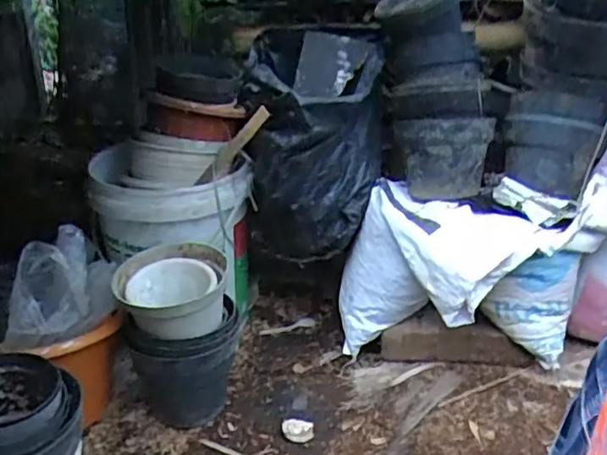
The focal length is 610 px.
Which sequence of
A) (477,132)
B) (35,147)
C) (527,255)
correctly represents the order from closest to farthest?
(527,255) < (477,132) < (35,147)

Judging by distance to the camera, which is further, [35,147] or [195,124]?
[35,147]

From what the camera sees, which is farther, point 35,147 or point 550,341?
point 35,147

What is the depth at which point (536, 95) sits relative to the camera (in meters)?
1.089

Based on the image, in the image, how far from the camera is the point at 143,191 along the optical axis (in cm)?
103.2

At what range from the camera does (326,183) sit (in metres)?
1.083

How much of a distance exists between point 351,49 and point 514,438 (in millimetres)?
759

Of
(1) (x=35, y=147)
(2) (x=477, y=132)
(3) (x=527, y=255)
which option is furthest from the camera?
(1) (x=35, y=147)

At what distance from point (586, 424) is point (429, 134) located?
0.692 m

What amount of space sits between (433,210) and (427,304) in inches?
7.14

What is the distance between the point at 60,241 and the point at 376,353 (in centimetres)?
60.8

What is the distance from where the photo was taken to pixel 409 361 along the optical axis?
1.146 meters

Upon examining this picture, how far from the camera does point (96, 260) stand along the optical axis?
3.400 ft

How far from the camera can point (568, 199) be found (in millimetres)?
1038

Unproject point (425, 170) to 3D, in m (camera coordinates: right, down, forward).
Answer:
(0.220, -0.103, 1.095)

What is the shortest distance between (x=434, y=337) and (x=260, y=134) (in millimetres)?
478

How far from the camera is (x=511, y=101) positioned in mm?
1148

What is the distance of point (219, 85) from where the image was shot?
3.264ft

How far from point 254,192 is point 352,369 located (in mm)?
381

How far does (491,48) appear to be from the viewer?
114.5 cm

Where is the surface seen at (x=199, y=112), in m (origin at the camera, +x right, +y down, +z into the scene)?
(-0.172, -0.189, 1.003)

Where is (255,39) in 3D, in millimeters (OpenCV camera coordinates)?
(-94, -368, 1188)

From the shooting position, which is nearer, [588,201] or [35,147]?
[588,201]
